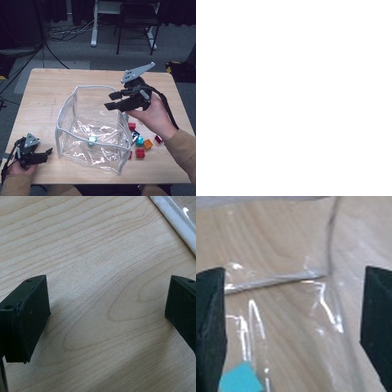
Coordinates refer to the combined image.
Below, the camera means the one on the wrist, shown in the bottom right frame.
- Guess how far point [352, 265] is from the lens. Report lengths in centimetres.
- Approx. 40 centimetres.
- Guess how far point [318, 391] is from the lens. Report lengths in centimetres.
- Approx. 34 centimetres.
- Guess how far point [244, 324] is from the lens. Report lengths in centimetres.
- Approx. 37 centimetres.
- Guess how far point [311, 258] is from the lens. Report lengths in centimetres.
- Approx. 41 centimetres.
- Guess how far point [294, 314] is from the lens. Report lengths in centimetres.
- Approx. 38 centimetres.
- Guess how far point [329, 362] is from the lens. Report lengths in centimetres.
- Approx. 35 centimetres.
